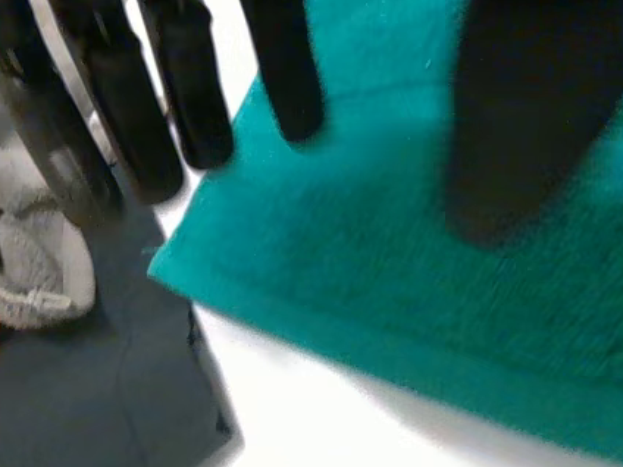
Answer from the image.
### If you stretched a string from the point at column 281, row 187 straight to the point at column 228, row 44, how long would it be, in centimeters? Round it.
15 cm

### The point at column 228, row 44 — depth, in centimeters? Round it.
35 cm

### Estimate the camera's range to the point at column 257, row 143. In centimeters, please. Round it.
26 cm

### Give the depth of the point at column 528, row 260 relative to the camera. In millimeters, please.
163 mm

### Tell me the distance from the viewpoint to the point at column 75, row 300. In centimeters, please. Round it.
28 cm

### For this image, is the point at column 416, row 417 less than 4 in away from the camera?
nope

